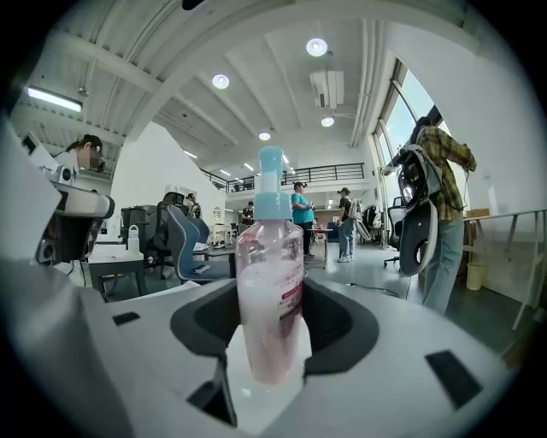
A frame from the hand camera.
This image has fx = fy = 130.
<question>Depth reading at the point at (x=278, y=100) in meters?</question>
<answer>4.14</answer>
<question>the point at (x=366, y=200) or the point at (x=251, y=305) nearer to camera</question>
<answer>point at (x=251, y=305)</answer>
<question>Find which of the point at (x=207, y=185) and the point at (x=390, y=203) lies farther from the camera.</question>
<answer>point at (x=207, y=185)</answer>
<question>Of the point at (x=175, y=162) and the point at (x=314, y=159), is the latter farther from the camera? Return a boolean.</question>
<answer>true</answer>
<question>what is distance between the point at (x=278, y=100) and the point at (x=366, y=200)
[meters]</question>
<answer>5.53</answer>
